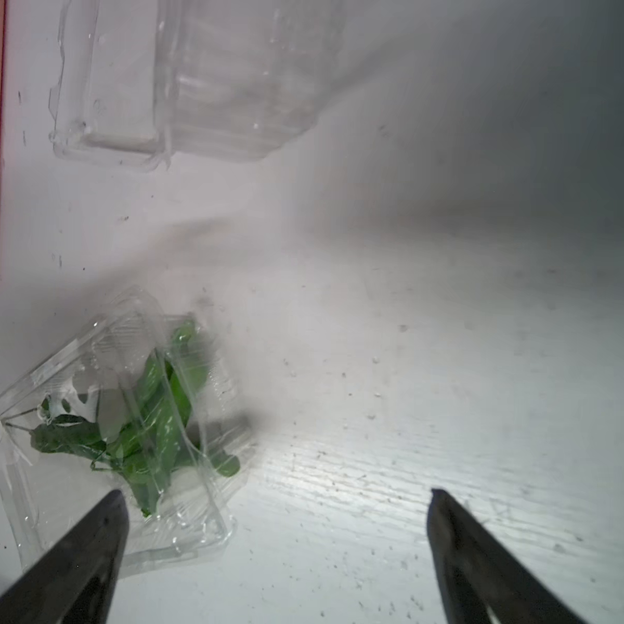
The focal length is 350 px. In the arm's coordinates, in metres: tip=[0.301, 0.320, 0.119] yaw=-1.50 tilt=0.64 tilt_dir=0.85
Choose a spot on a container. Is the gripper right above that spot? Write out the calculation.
Container: pixel (199, 76)
Going straight down, the gripper lands at: (369, 405)
Offset right in the picture ≈ -0.113 m
Offset up in the picture ≈ 0.189 m
Picture right, in the arm's axes = (cos(yaw), sin(yaw)) = (cos(-1.50), sin(-1.50)) = (0.071, -0.997)
Picture up, in the arm's axes = (-sin(yaw), cos(yaw)) = (0.997, 0.071)
Move = offset right × picture right + offset up × picture up = -0.113 × (0.071, -0.997) + 0.189 × (0.997, 0.071) = (0.180, 0.126) m
Target = tip + move = (0.301, 0.320) + (0.180, 0.126) = (0.481, 0.446) m
Length of the move = √(0.180² + 0.126²) = 0.220 m
Lined up (within 0.02 m)? 0.220 ≥ 0.02, so no
